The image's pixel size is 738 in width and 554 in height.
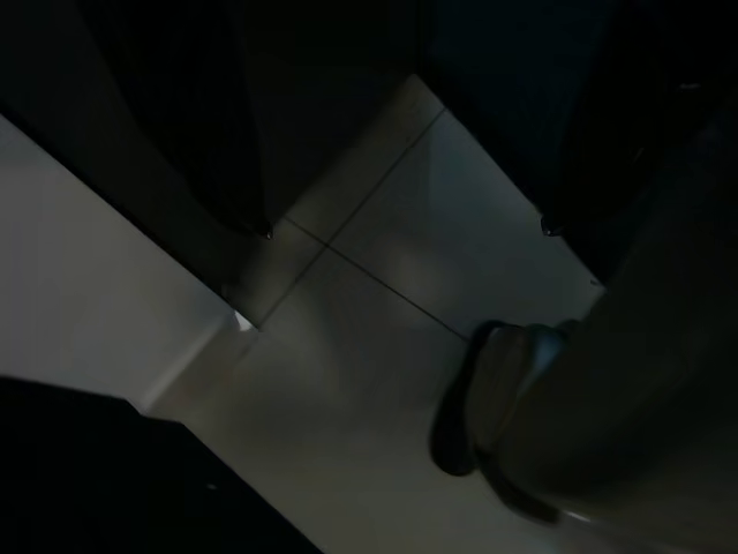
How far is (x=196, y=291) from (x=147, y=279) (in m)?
0.077

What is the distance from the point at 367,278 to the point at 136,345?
0.334 meters

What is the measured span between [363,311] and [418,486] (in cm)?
24.8

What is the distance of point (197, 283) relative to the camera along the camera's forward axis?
512mm

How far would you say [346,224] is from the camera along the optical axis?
2.348ft

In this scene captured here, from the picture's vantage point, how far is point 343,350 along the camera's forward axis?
65.8 cm

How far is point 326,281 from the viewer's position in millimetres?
700

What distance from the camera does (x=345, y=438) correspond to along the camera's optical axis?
0.617 metres

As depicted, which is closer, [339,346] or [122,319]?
[122,319]

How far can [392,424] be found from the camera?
0.618m

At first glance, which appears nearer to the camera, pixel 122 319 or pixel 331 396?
pixel 122 319

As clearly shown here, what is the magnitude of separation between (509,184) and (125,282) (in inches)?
21.73

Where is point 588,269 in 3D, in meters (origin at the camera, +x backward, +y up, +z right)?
(-0.653, 0.024, 0.313)

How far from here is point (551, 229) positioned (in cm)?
11.6

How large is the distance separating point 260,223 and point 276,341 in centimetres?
58.1

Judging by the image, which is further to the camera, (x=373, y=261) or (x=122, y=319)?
(x=373, y=261)

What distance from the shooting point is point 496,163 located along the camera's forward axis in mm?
726

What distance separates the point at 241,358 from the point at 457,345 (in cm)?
30.6

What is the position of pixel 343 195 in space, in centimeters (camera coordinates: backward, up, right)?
(-68.6, 13.5, -4.0)

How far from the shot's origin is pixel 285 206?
62.8cm

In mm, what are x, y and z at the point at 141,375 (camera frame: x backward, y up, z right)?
(-489, -96, -246)
